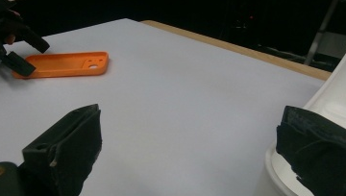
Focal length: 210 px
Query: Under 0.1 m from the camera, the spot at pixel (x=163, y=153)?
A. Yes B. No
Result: B. No
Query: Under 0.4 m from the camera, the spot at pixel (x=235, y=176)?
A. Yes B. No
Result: A. Yes
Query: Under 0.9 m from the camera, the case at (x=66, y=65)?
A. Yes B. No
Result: A. Yes
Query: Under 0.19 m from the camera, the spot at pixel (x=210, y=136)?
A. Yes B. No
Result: B. No
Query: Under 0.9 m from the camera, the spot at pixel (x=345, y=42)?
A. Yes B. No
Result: B. No
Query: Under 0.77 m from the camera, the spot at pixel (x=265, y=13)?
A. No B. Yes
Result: A. No
